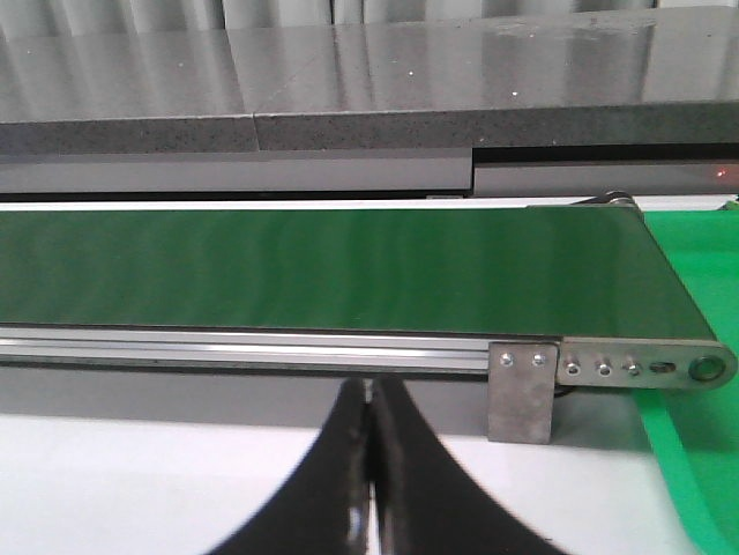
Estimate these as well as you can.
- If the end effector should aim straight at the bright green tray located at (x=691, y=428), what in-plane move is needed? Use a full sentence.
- For a straight-on approach to the bright green tray located at (x=691, y=428), shift the end effector 18 cm right and 12 cm down.
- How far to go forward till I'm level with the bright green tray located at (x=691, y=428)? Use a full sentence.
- Measured along the approach axis, the fingertips are short of the bright green tray located at (x=691, y=428) by 16 cm.
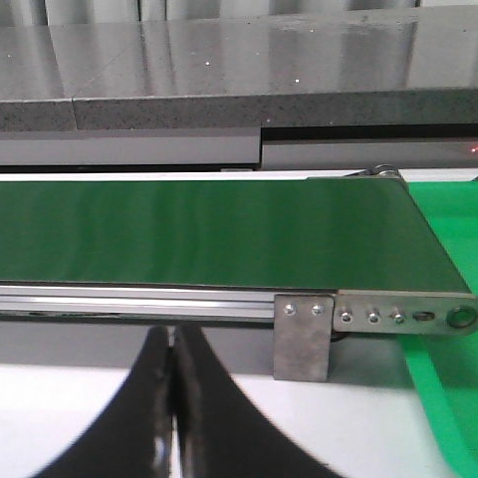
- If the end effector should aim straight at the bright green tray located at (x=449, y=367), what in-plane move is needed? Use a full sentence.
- For a straight-on approach to the bright green tray located at (x=449, y=367), shift the end effector 18 cm right and 12 cm down.
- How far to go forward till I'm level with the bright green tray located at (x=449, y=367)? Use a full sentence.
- Measured along the approach axis, the fingertips are short of the bright green tray located at (x=449, y=367) by 16 cm.
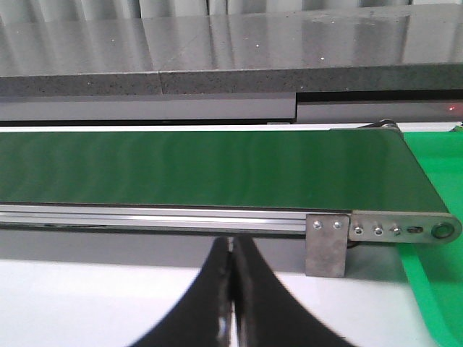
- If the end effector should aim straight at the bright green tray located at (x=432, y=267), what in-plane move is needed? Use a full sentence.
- For a straight-on approach to the bright green tray located at (x=432, y=267), shift the end effector 18 cm right and 12 cm down.
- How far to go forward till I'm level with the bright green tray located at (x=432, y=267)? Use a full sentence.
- Measured along the approach axis, the fingertips are short of the bright green tray located at (x=432, y=267) by 16 cm.
